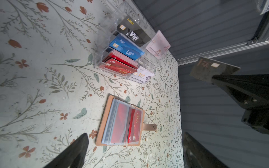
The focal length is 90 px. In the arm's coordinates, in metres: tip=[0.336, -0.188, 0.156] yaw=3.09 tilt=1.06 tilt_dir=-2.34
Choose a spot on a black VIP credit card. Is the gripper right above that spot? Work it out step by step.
Black VIP credit card: at (211, 69)
Going straight down, the gripper lands at: (77, 125)
Error right in the image: about 0.136 m
Error up in the image: about 0.094 m
Image right, in the arm's axes = (cos(yaw), sin(yaw)) = (cos(3.09), sin(3.09)) = (-0.999, 0.052)
Image up, in the arm's axes = (-sin(yaw), cos(yaw)) = (-0.052, -0.999)
Move = error right * image right + error up * image up = 0.136 * (-0.999, 0.052) + 0.094 * (-0.052, -0.999) = (-0.141, -0.087) m
Target = tip + move = (0.336, -0.188) + (-0.141, -0.087) = (0.195, -0.275) m
Distance to move = sqrt((-0.141)^2 + (-0.087)^2) = 0.166 m
Lined up (within 0.02 m)? 0.166 >= 0.02, so no
